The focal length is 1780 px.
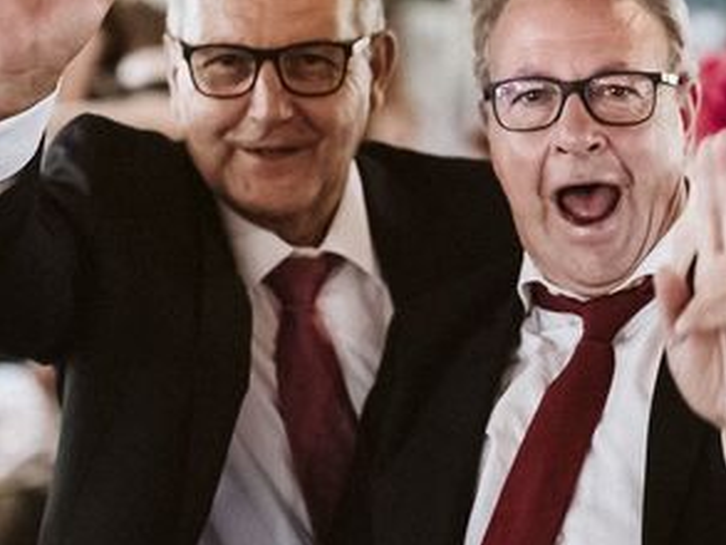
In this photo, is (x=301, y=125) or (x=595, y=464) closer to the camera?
(x=595, y=464)

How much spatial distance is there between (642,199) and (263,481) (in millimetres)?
563

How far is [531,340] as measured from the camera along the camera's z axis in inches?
73.0

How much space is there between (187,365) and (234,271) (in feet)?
0.46

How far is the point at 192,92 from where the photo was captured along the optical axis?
6.73 ft

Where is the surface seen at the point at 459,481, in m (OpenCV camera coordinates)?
(0.10, 0.21, 1.76)

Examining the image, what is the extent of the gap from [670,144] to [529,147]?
14 centimetres

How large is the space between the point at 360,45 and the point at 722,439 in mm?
740

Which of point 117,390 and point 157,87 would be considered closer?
point 117,390

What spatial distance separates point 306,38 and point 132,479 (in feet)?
1.75

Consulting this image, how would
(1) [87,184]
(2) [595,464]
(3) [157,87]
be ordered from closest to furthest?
(2) [595,464] → (1) [87,184] → (3) [157,87]

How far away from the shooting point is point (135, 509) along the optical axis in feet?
6.17

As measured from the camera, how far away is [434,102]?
9.80 metres

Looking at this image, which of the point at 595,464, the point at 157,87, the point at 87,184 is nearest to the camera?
the point at 595,464

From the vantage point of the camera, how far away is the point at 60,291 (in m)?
1.92

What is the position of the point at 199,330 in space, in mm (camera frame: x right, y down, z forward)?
(-176, 63, 1955)

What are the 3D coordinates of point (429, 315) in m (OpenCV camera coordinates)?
(0.07, 0.05, 1.92)

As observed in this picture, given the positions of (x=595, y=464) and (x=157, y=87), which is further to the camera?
(x=157, y=87)

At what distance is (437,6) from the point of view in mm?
9831

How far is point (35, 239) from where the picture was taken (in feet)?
6.11

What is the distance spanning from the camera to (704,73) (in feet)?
8.29

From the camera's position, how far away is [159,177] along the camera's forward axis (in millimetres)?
2052

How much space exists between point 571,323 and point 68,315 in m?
0.54
